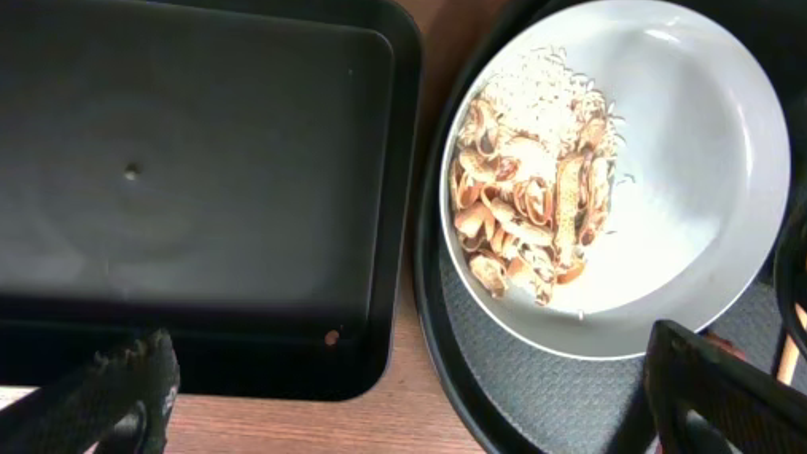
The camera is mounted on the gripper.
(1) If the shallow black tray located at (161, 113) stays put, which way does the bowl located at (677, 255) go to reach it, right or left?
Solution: left
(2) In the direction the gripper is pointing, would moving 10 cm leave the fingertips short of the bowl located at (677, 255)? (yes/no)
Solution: yes
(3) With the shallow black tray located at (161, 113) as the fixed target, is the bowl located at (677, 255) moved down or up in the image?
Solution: up
